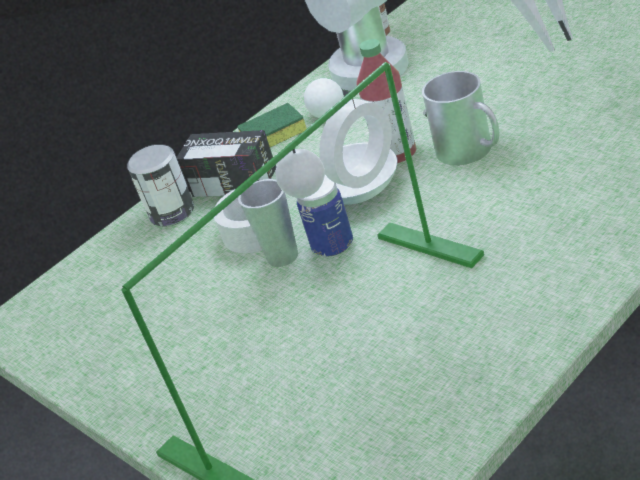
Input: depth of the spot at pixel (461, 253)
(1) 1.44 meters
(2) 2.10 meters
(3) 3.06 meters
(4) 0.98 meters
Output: (1) 1.44 meters
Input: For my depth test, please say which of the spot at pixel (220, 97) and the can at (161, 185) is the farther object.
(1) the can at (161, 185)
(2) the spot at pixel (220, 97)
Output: (2) the spot at pixel (220, 97)
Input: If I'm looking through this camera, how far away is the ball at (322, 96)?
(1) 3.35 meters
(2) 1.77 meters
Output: (2) 1.77 meters
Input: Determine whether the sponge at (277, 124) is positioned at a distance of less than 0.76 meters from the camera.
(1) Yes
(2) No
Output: (2) No
